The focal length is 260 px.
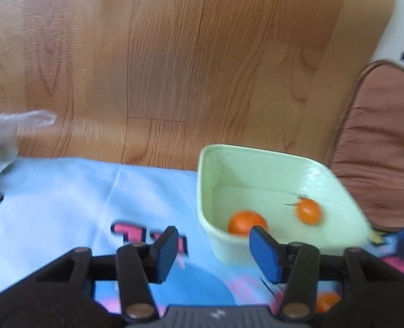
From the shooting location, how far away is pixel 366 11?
271 mm

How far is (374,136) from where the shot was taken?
1.275ft

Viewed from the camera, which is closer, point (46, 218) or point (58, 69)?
point (46, 218)

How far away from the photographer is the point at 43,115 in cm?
32.6

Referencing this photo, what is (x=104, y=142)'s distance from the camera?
377mm

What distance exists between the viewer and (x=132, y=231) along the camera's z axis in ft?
0.825

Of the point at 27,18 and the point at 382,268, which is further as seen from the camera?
the point at 27,18

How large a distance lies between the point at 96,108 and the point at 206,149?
0.600 ft

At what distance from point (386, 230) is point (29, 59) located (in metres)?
0.580

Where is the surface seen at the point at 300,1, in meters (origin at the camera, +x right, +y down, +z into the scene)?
(0.123, -0.211, 0.277)

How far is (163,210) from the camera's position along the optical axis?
0.287 m

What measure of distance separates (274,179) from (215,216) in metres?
0.106

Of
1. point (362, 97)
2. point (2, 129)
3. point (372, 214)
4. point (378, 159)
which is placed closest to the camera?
point (2, 129)

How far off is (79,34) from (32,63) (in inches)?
3.72

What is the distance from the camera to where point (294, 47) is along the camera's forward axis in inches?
12.66

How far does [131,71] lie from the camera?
1.111 ft

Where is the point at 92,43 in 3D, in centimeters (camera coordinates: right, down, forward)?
(-15.0, -16.5, 31.2)
